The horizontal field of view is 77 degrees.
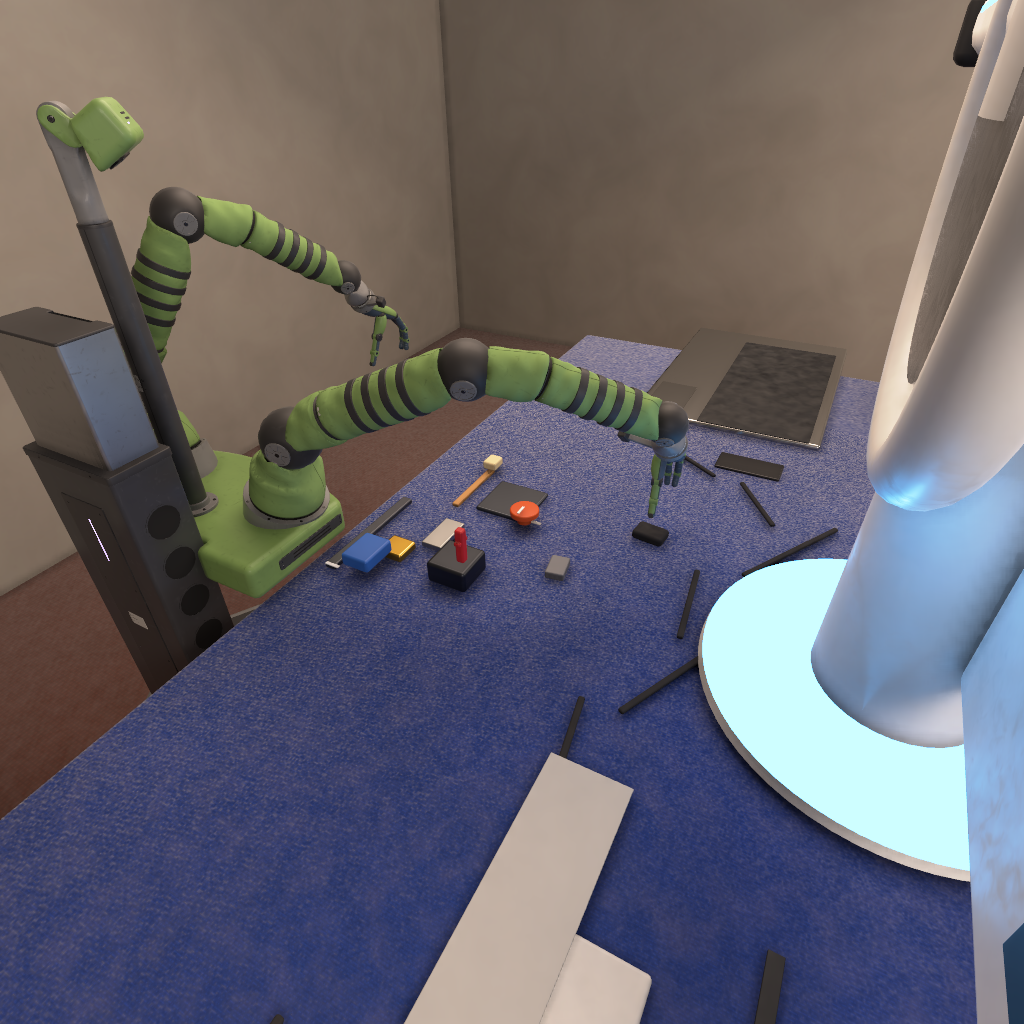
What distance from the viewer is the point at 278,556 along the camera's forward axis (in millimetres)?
1250

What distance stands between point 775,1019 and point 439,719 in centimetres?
56.6

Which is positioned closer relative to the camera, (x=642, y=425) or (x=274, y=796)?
(x=274, y=796)

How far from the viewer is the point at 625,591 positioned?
4.164ft

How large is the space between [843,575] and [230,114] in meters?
2.992

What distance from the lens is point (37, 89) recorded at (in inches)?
82.09

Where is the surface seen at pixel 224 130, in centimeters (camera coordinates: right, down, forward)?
(-120.8, -160.3, 269.2)

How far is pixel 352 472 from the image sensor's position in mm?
3069

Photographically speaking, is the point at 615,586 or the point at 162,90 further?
the point at 162,90

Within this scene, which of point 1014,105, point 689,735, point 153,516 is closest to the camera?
point 1014,105

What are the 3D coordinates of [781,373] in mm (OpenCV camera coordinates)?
(871, -447, 2070)

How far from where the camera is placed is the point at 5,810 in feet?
5.570

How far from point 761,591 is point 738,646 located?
161mm

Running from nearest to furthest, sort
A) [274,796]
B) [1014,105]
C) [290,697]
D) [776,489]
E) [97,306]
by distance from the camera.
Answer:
[1014,105], [274,796], [290,697], [776,489], [97,306]

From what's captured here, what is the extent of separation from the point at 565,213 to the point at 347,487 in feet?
7.349

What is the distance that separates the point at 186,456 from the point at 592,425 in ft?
3.463

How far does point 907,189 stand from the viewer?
10.107ft

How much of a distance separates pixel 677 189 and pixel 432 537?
9.968 feet

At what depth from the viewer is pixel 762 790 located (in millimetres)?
921

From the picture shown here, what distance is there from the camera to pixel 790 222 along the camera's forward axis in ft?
11.090

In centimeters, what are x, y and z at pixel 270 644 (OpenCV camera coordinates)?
(-44.0, 24.2, 116.8)

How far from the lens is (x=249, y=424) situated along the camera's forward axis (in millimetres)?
3216

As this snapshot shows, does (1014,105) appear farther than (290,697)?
No
